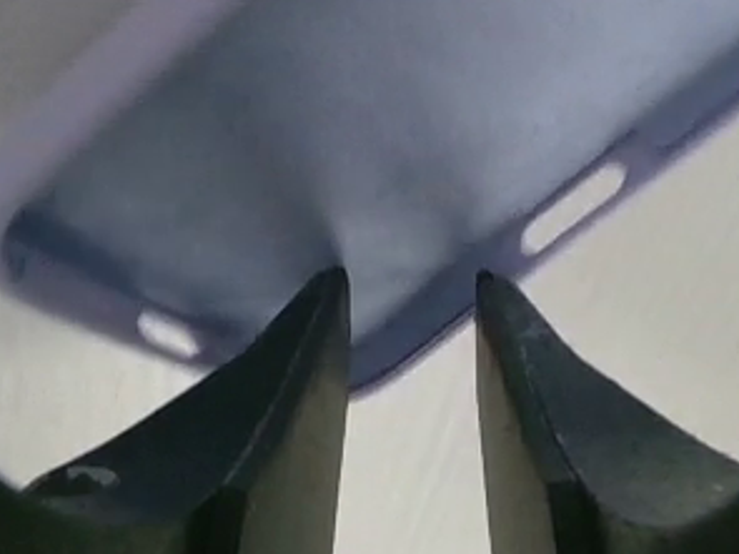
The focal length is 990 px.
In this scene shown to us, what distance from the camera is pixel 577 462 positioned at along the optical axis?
0.260 ft

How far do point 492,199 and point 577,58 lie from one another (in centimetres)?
2.6

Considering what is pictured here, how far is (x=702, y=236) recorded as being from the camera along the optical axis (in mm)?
169

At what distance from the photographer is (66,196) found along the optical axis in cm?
13.5

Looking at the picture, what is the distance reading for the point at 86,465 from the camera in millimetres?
82

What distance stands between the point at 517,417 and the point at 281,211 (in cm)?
6.3

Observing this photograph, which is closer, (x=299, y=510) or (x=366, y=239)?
(x=299, y=510)

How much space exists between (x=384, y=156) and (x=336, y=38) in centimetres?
2.1

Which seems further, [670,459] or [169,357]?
[169,357]

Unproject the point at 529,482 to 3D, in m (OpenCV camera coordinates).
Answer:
(0.013, 0.017, 0.082)

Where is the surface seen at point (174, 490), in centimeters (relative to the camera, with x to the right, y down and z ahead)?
(-1.4, 1.5, 7.4)

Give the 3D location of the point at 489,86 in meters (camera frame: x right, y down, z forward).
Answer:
(0.017, -0.027, 0.137)

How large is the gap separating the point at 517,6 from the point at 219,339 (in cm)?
7.1

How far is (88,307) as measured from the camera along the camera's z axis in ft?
0.49

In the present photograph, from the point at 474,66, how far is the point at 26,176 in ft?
0.20

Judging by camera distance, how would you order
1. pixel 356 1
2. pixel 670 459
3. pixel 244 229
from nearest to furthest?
1. pixel 670 459
2. pixel 356 1
3. pixel 244 229

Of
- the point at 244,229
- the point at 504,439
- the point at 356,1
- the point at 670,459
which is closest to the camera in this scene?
the point at 670,459

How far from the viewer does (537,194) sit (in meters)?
0.15

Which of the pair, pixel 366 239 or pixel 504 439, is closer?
pixel 504 439

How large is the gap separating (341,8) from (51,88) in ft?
0.12

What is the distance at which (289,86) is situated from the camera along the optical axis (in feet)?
0.43

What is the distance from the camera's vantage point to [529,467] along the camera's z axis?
0.267 feet

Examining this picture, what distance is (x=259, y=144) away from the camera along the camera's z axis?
0.14 m
